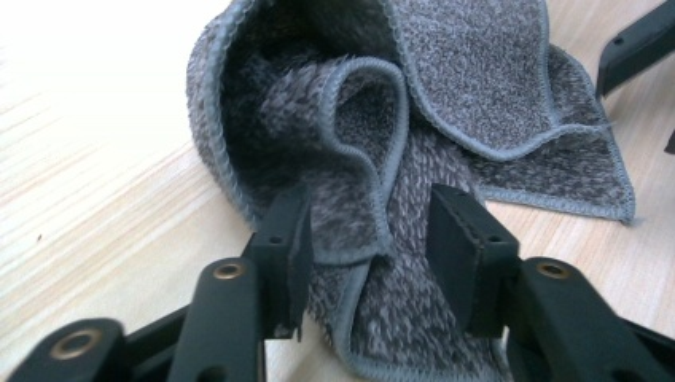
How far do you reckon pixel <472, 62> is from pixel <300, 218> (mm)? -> Just about 134 millimetres.
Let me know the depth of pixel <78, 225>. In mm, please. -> Estimated at 131 millimetres.
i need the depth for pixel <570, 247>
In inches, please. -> Its depth is about 5.5 inches.
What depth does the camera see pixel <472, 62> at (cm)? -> That's 16.9 centimetres.
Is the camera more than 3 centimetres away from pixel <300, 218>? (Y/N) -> Y
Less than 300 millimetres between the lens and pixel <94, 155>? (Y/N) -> Y
